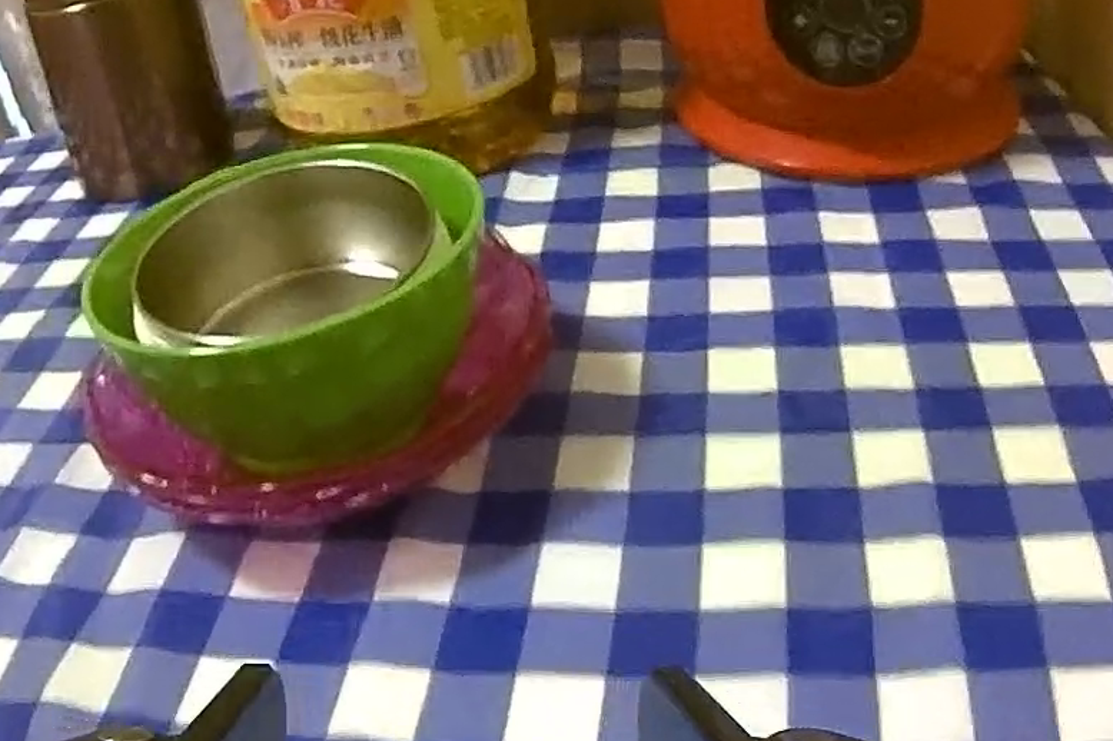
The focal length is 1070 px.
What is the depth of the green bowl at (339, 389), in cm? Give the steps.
Actual span ≈ 12.3 cm
Edge pixels: (108, 351), (474, 274)
Span in pixels = √((474 - 108)² + (351 - 274)²) = 374 px
Depth = focal length × actual span / span in pixels = 1070 × 12.3 / 374 = 35.2 cm
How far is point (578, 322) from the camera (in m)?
0.466
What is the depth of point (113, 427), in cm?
38.3
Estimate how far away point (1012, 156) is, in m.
0.509
